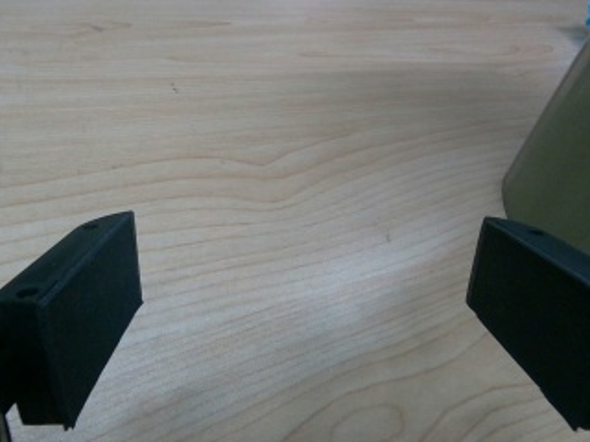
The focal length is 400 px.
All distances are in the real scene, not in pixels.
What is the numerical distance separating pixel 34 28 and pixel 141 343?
0.761 feet

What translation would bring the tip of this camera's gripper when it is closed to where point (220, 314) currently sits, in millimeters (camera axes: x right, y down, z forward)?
(-27, 24, 21)

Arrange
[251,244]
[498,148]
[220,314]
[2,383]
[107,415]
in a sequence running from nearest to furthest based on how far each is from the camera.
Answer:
1. [2,383]
2. [107,415]
3. [220,314]
4. [251,244]
5. [498,148]

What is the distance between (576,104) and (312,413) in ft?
0.500

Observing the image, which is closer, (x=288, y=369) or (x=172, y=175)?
(x=288, y=369)

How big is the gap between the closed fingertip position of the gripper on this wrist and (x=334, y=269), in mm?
47

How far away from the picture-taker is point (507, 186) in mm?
205

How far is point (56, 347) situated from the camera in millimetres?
60

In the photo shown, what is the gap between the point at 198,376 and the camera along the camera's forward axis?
119mm

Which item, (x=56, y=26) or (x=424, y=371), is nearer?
(x=424, y=371)

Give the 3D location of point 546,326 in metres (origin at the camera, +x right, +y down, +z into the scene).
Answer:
(0.047, 0.020, 0.078)

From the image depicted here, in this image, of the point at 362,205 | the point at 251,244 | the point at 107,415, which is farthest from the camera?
the point at 362,205

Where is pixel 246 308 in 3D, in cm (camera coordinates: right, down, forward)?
(-1.7, 3.0, 13.8)

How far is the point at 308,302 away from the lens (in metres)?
0.144

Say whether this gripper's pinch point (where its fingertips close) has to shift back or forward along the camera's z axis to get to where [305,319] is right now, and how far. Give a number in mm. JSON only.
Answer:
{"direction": "forward", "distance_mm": 26}

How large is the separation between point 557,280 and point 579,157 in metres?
0.109

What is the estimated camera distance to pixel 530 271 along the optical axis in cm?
8.2

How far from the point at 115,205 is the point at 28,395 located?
10.7 cm

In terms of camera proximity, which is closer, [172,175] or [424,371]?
[424,371]

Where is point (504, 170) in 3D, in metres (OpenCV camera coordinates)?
(0.114, -0.028, 0.226)

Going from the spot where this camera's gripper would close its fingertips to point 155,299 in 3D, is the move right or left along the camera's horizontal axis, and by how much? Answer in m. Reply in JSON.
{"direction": "left", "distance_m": 0.049}

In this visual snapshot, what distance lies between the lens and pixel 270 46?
28.0cm

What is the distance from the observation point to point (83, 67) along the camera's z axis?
0.726 ft

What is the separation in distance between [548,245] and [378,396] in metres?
0.070

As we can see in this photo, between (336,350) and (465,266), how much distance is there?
0.073 meters

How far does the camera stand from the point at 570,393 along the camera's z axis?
0.073 meters

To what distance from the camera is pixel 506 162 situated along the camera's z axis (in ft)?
0.763
